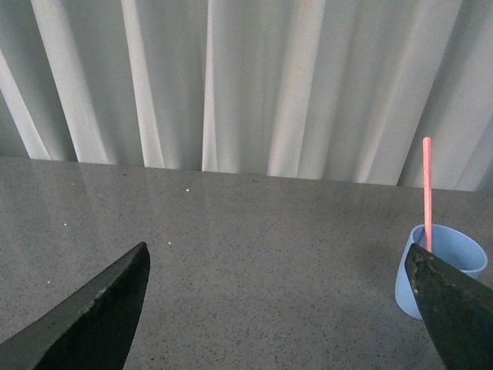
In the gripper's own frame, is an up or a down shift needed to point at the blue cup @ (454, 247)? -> Down
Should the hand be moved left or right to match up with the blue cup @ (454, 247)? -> Right
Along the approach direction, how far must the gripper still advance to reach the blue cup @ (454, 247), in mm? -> 205 millimetres
